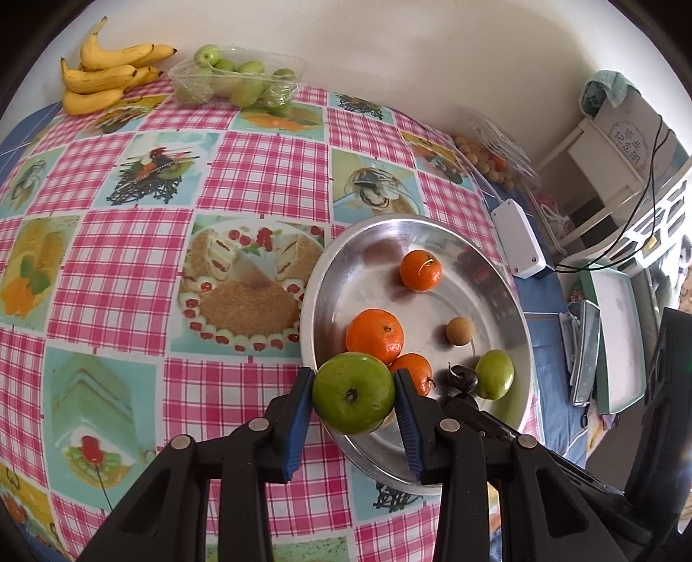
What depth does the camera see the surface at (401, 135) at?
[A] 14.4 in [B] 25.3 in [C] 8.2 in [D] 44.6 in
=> A
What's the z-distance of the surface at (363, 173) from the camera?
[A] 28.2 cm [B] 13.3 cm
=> A
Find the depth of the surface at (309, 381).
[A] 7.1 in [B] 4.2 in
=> B
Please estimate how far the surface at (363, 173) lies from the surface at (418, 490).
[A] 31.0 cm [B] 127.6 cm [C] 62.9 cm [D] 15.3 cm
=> A
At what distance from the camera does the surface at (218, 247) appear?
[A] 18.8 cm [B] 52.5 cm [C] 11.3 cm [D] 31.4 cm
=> A
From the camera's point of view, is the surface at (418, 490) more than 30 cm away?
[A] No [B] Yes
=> A
